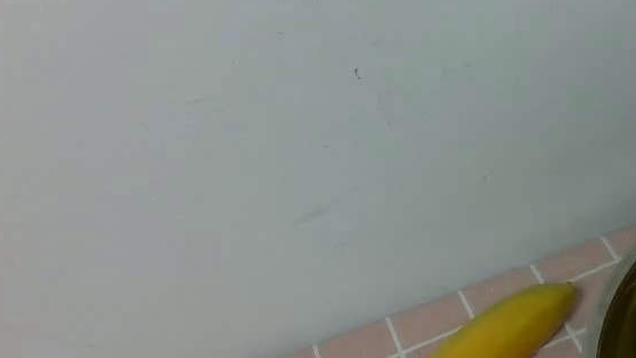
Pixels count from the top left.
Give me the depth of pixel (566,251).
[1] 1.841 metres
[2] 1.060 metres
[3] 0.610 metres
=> [3]
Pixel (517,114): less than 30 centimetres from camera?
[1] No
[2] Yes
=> [1]
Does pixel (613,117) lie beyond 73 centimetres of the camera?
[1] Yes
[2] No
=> [2]
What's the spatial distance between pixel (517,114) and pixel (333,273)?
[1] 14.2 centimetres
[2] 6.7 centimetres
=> [1]
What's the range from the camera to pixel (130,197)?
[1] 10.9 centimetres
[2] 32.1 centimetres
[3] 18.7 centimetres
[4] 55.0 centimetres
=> [4]
